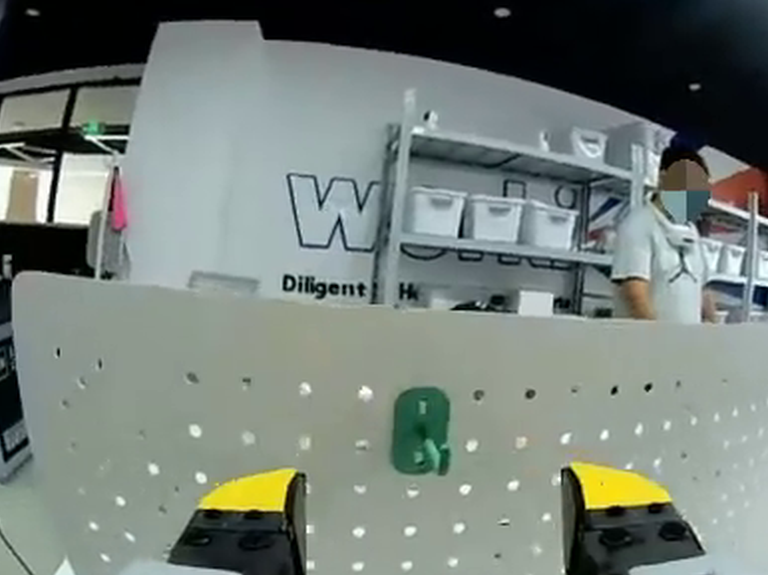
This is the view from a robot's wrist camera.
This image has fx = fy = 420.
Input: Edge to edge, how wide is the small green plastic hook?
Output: ~1.0 in.
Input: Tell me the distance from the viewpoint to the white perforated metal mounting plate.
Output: ~6.3 in.
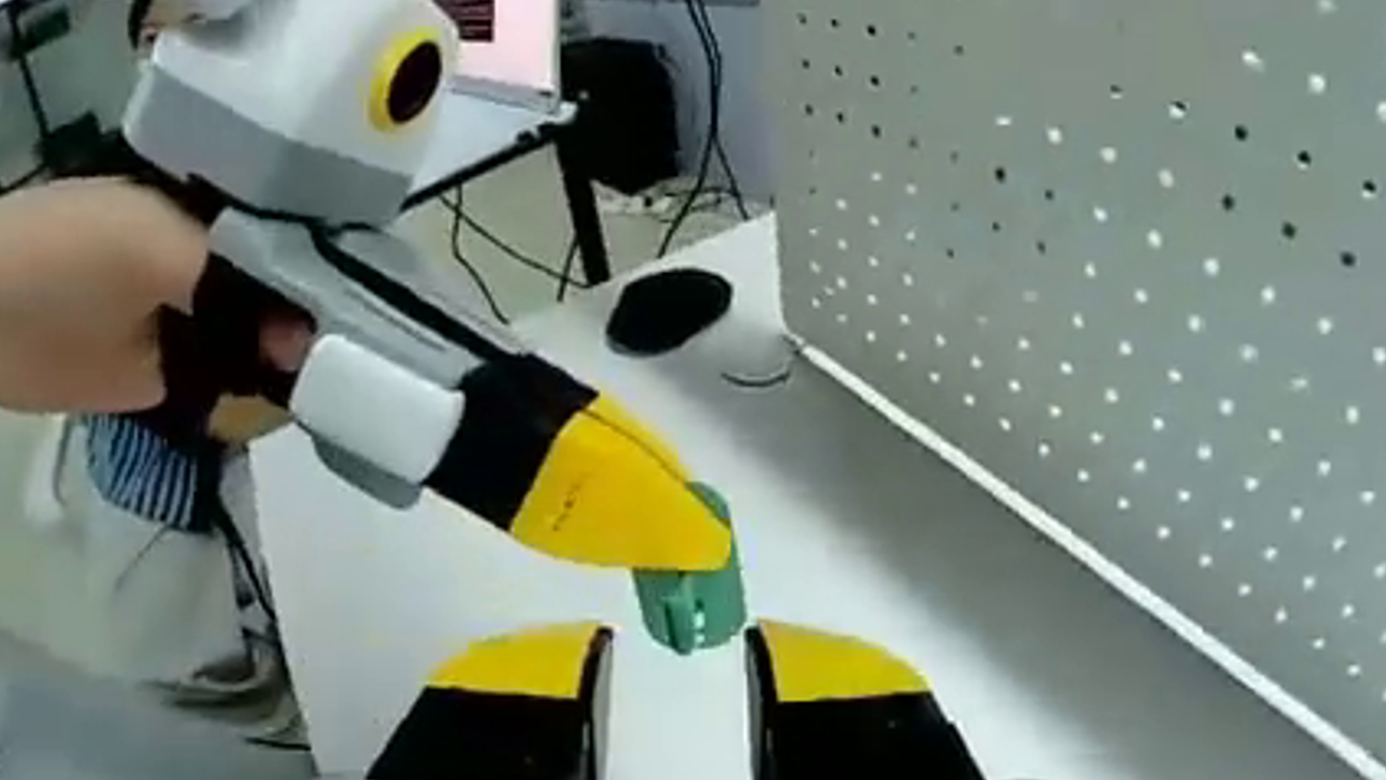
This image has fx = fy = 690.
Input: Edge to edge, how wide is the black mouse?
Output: ~3.3 in.
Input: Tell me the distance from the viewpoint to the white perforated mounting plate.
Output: ~7.1 in.
